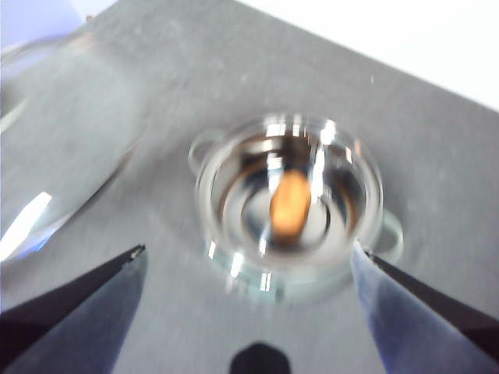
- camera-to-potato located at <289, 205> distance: 481 millimeters
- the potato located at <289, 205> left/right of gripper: right
